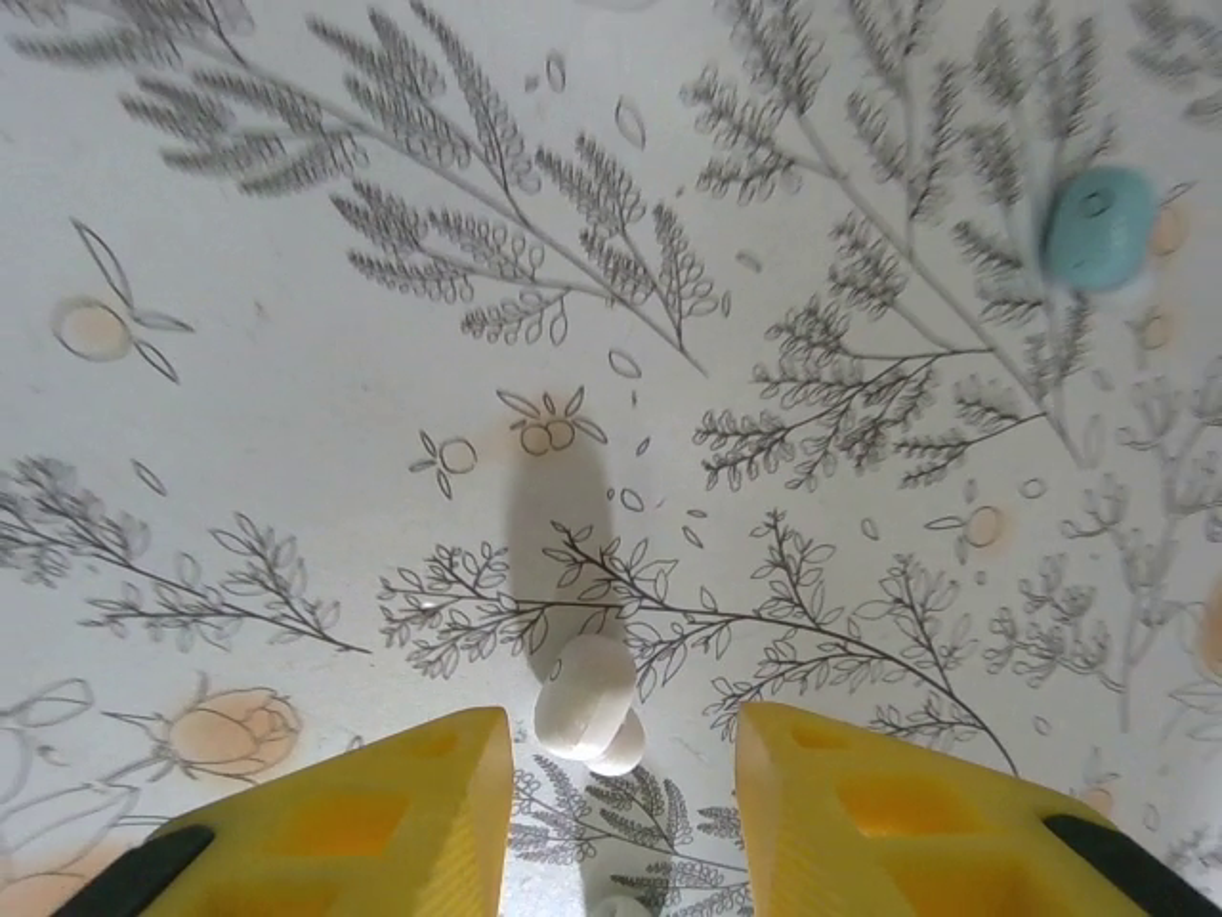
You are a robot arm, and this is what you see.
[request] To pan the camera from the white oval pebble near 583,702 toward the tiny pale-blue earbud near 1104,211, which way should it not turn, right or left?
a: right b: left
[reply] b: left
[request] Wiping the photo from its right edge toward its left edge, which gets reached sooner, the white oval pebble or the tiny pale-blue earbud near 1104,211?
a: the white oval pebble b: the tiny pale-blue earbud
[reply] b: the tiny pale-blue earbud
